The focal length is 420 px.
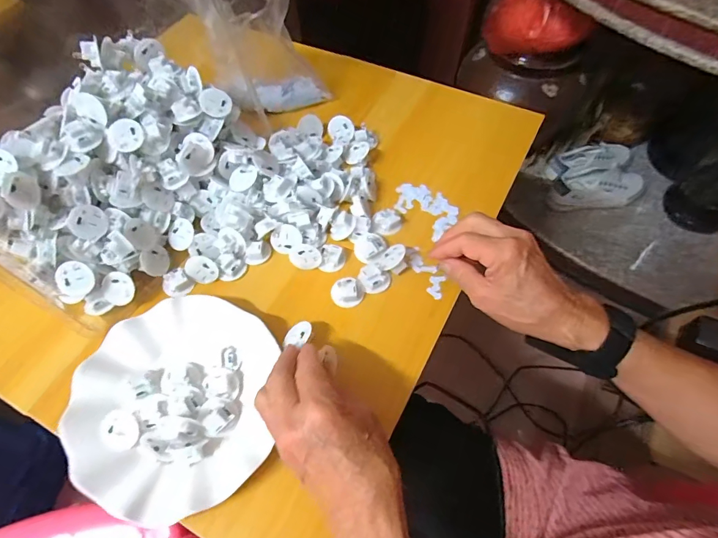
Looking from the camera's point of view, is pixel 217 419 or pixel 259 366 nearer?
pixel 217 419

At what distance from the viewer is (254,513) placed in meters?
0.314

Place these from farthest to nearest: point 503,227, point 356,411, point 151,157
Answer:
point 151,157, point 503,227, point 356,411

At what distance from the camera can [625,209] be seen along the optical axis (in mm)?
1097

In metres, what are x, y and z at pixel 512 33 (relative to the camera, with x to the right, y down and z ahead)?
(0.312, -0.478, 0.897)

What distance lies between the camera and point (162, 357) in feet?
1.261

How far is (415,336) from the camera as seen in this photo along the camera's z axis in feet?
1.383

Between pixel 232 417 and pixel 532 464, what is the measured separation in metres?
0.310

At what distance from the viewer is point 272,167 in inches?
17.96

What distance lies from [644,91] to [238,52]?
40.55 inches

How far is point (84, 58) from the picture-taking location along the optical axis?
42.5cm

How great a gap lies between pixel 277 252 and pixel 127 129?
183mm

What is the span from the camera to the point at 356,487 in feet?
0.836

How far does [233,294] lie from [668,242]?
42.66 inches

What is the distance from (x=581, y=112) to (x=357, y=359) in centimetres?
109.0

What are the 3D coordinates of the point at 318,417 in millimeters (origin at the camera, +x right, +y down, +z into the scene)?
(-27, 96, 265)

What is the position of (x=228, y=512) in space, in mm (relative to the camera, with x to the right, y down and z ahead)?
(-102, 190, 312)

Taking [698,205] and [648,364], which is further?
[698,205]

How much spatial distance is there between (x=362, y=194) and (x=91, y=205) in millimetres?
271

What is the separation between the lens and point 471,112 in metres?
0.583

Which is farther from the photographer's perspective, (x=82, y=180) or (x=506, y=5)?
(x=506, y=5)

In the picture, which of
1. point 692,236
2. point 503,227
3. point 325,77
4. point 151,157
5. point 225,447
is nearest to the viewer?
point 225,447

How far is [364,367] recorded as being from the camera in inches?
15.06
